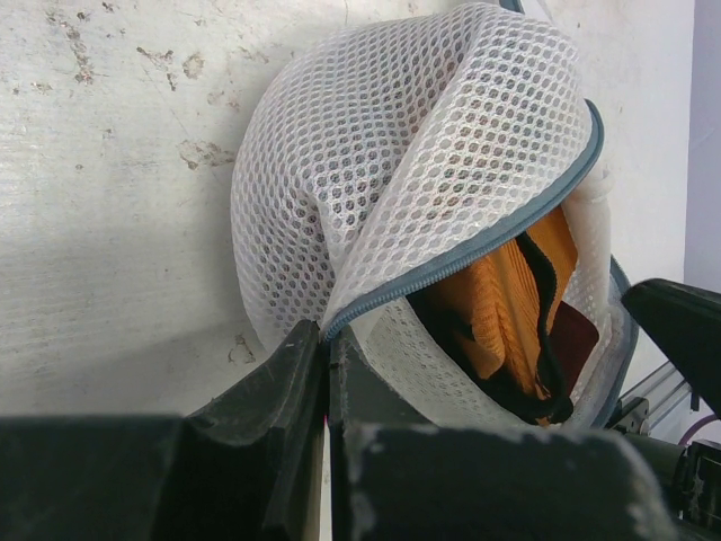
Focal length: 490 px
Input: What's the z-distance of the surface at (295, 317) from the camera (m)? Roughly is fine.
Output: 0.16 m.
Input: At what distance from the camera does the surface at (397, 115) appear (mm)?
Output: 149 mm.
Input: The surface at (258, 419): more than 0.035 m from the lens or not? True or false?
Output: True.
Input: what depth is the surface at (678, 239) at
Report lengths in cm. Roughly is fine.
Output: 60 cm.
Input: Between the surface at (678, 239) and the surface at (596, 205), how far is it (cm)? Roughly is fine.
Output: 49 cm.
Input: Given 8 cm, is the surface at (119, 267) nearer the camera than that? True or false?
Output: False.
